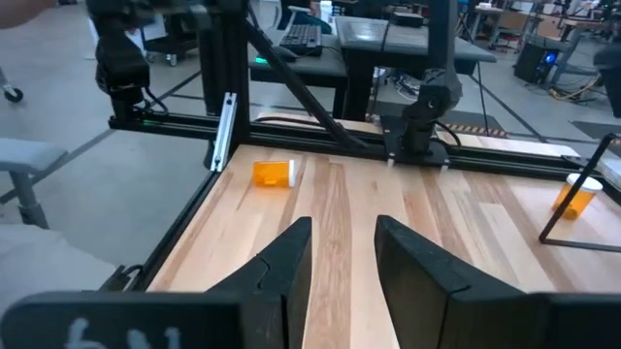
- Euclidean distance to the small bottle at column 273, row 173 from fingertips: 0.42 meters
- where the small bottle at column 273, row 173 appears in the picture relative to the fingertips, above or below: above
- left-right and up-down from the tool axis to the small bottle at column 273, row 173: left 0.08 meters, down 0.12 meters
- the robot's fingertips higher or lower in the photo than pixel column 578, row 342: higher
